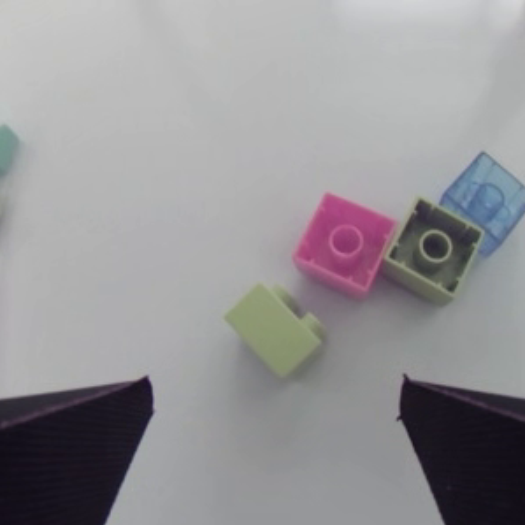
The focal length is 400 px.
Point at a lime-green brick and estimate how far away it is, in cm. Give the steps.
Pixel: (281, 332)
Edge pixels: (246, 297), (308, 359)
Span in the image = √((308 − 246)² + (359 − 297)²) = 88 px
Physical span ≈ 3.1 cm
Distance from the camera = focal length × physical span / span in the image = 400 × 3.1 / 88 = 14.1 cm
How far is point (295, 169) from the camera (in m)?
0.186
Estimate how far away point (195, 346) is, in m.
0.173
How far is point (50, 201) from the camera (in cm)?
21.1
